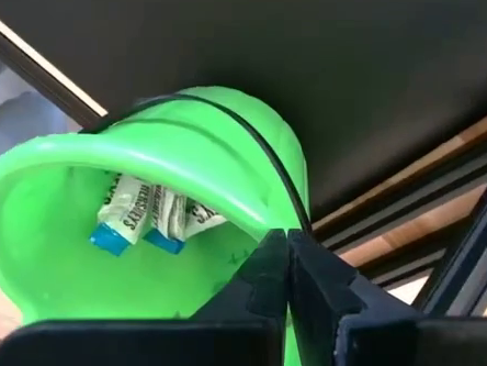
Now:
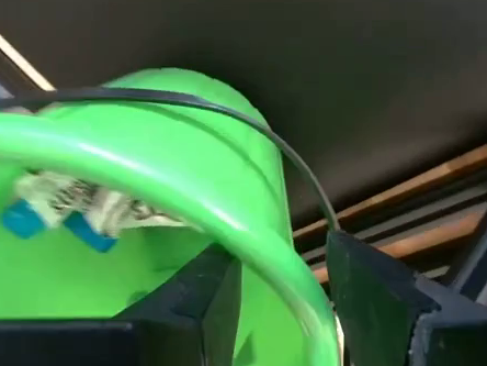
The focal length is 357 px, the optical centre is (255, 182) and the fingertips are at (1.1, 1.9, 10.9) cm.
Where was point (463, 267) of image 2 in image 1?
[474, 229]
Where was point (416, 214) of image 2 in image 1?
[434, 187]
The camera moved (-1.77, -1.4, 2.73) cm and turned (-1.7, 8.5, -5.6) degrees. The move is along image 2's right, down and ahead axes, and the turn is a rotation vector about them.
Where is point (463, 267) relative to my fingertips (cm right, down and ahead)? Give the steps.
In image 1: (474, 229)
Lens distortion: small
With the camera's turn undone = (474, 229) rotated by (1.7, -8.5, 5.6) degrees = (402, 232)
Shift in x = 402 − 463 = -61 px
Pixels from centre = 402 − 255 = 147 px
Depth = (focal length × move right − pixels from centre × move ahead) ÷ shift = (357 × (-1.77) − 147 × 2.73) ÷ (-61) = (-631.89 − 401.31) ÷ (-61) = -1033.2 ÷ (-61) = 16.9 cm
Right of the camera = (x − centre x) × depth ÷ focal length = (463 − 255) × 16.9 ÷ 357 = 9.8 cm
Down from the camera = (y − centre y) × depth ÷ focal length = (267 − 182) × 16.9 ÷ 357 = 4.0 cm
From the fingertips = (right, down, depth) − fingertips = (9.8, 4.0, 16.9) − (1.1, 1.9, 10.9) = (8.7, 2.1, 6.0) cm
If I closed now, would that point be between the fingertips? no
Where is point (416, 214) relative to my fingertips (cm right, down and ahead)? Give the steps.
In image 1: (434, 187)
Lens distortion: small
With the camera's turn undone = (434, 187) rotated by (1.7, -8.5, 5.6) degrees = (371, 190)
Shift in x = 371 − 416 = -45 px
Pixels from centre = 371 − 255 = 116 px
Depth = (focal length × move right − pixels from centre × move ahead) ÷ shift = (357 × (-1.77) − 116 × 2.73) ÷ (-45) = (-631.89 − 316.68) ÷ (-45) = -948.57 ÷ (-45) = 21.1 cm
Right of the camera = (x − centre x) × depth ÷ focal length = (416 − 255) × 21.1 ÷ 357 = 9.5 cm
Down from the camera = (y − centre y) × depth ÷ focal length = (214 − 182) × 21.1 ÷ 357 = 1.9 cm
From the fingertips = (right, down, depth) − fingertips = (9.5, 1.9, 21.1) − (1.1, 1.9, 10.9) = (8.4, 0.0, 10.2) cm
If I closed now, would that point be between the fingertips? no
